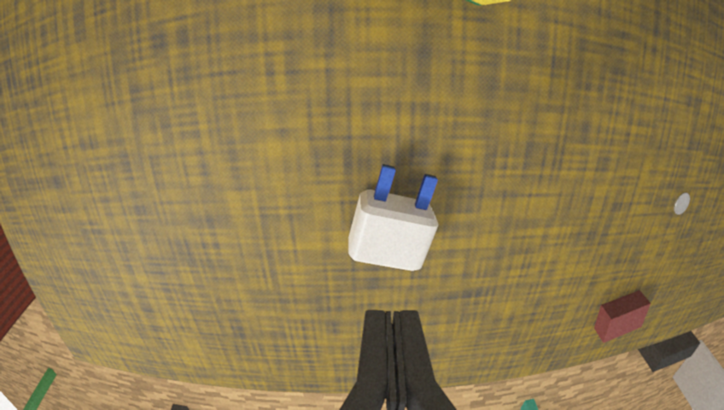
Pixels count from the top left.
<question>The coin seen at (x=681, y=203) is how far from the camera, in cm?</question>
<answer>~19.9 centimeters</answer>
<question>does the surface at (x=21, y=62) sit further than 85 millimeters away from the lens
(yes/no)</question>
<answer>Yes</answer>
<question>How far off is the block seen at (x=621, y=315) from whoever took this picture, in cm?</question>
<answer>~22.6 centimeters</answer>
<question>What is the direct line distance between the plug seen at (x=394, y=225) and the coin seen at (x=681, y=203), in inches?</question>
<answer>~9.3 inches</answer>
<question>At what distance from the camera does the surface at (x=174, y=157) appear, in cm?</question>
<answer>~17.9 centimeters</answer>
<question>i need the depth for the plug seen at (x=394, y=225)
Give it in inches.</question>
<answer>~6.8 inches</answer>
